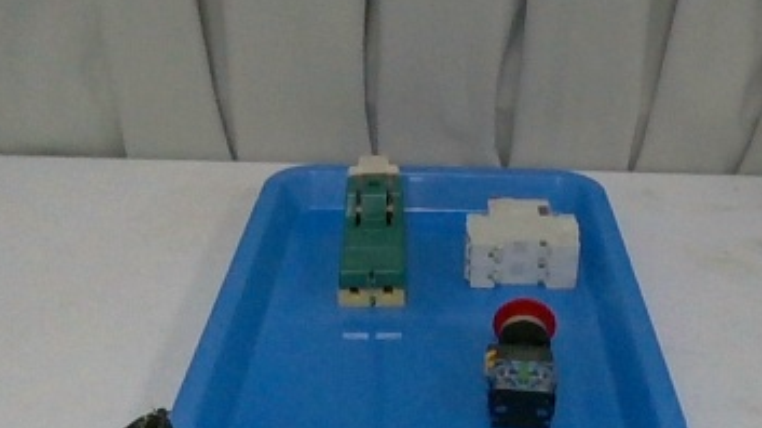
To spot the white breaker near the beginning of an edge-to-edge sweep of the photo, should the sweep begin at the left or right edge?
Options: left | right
right
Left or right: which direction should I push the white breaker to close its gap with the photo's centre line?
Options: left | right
left
